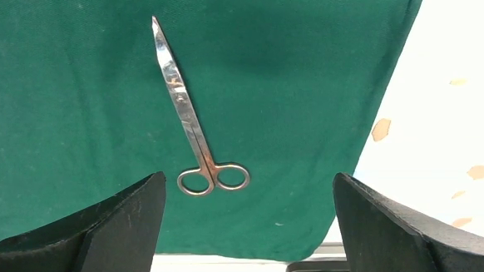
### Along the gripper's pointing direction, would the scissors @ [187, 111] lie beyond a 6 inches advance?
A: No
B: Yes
A

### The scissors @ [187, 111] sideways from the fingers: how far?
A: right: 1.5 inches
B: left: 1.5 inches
B

